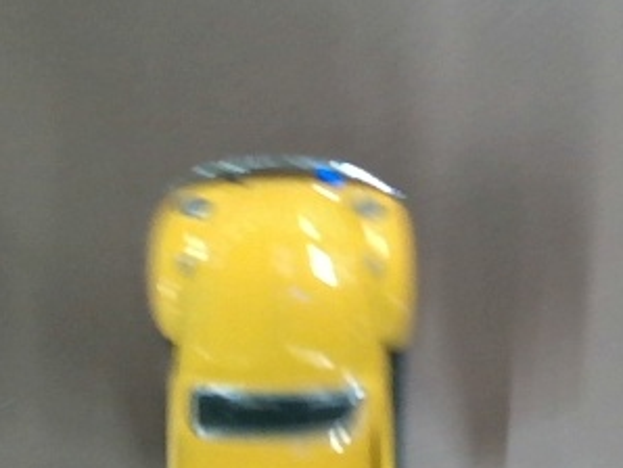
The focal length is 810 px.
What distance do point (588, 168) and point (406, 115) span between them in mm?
36

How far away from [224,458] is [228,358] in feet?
0.05

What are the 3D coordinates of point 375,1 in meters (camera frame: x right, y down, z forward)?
(0.012, -0.043, 0.148)

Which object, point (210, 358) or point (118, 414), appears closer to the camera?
point (210, 358)

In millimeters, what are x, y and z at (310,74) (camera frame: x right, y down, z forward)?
(0, -30, 151)

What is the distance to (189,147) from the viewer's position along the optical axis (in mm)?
155

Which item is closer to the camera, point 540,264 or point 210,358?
point 210,358

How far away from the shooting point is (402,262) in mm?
135

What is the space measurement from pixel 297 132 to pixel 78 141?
4.1 centimetres

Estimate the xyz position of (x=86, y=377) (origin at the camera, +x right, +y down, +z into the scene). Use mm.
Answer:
(-43, 28, 163)

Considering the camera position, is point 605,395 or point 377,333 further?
point 605,395

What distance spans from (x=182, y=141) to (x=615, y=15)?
8.4 centimetres

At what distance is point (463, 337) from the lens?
0.16 m

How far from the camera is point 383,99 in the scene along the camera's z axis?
0.495 feet

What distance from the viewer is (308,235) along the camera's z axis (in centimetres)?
12.9

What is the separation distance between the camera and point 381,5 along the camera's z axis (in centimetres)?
14.8

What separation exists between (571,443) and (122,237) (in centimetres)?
9.8

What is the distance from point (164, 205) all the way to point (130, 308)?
2.1 centimetres

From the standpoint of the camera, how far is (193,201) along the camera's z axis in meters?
0.13

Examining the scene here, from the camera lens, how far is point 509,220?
0.15 meters

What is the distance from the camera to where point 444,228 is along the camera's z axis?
154 millimetres
